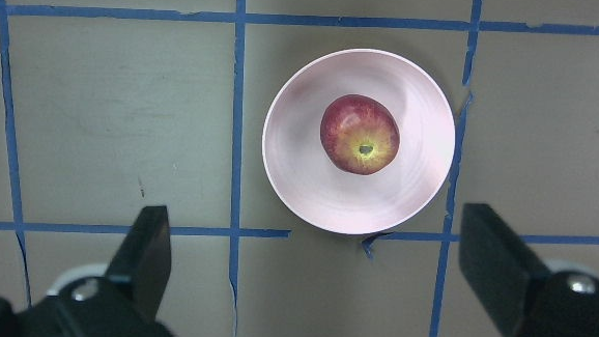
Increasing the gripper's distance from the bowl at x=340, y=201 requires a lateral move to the left.
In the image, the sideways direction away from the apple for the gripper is left.
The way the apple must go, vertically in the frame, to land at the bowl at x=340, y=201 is down.
